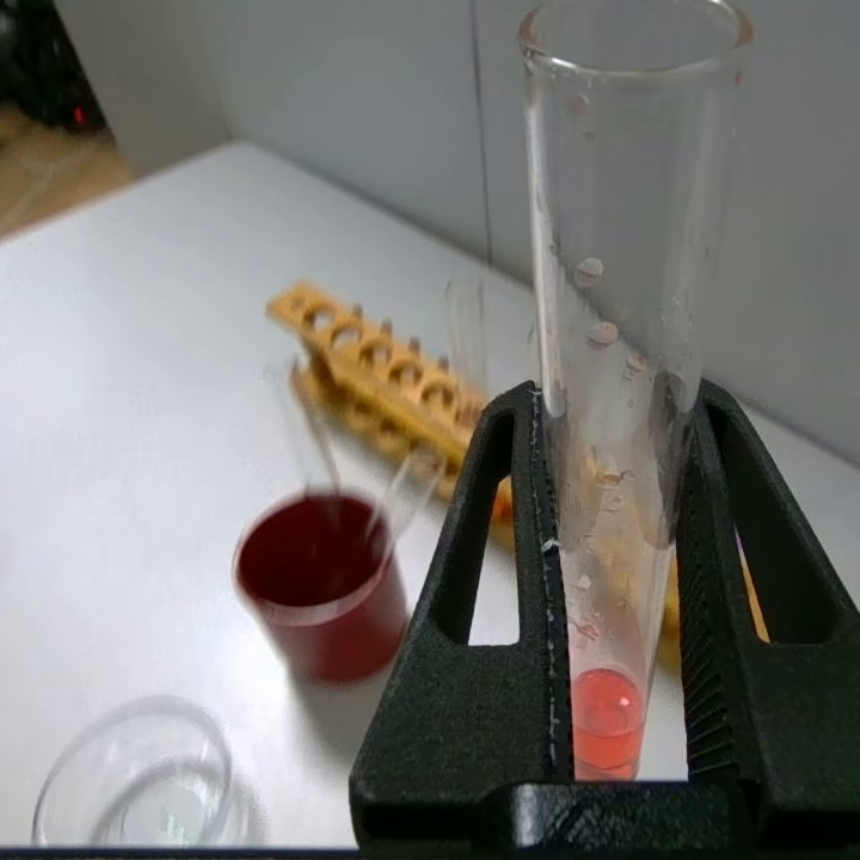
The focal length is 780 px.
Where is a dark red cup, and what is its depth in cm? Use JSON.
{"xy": [318, 577], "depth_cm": 45.3}
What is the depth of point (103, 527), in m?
0.516
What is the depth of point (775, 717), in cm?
8.1
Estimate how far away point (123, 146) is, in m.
1.181
